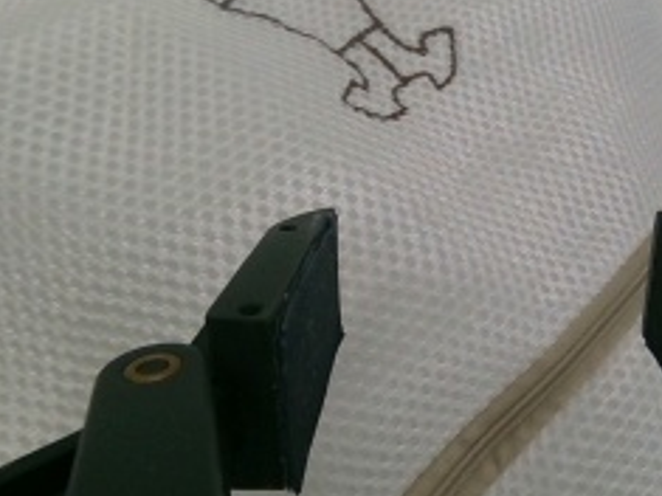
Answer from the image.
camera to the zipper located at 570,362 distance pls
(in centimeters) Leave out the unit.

17

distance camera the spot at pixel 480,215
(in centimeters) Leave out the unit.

19

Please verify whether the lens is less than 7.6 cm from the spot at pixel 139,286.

no

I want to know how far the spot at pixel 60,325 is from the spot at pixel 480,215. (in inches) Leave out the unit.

5

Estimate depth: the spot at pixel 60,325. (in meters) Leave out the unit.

0.16

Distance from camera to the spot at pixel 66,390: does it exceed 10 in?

no

